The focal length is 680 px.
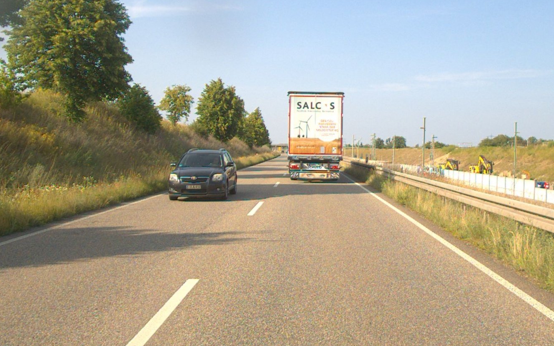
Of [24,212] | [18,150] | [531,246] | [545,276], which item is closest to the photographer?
[545,276]

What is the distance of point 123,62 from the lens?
112 feet

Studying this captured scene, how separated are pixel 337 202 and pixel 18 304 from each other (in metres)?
13.3

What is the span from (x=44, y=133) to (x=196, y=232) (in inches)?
654

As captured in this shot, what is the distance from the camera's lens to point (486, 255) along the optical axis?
10001mm

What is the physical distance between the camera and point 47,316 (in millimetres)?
6515

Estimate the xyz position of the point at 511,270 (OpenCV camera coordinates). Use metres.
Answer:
(3.07, 1.22, 8.68)

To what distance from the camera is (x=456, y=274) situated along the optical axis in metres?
8.39

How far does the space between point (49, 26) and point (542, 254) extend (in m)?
29.3

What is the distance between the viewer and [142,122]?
160ft

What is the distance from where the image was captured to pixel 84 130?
34.7 meters

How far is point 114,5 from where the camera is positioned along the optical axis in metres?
35.0

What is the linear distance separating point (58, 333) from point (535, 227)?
6.05 metres

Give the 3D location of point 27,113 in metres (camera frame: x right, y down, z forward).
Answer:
(-11.00, -2.51, 30.81)

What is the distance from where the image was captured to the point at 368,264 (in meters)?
9.15

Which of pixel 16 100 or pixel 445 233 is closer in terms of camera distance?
pixel 445 233

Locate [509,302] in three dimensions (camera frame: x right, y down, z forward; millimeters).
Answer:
(2386, 1270, 6811)

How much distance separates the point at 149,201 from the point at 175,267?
12.0 metres

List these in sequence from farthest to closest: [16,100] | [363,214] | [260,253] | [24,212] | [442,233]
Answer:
[16,100] > [363,214] > [24,212] > [442,233] > [260,253]

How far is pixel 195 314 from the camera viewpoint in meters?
6.50

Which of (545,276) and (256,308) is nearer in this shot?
(256,308)

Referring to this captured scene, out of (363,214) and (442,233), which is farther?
(363,214)

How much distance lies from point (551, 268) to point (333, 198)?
45.8 ft
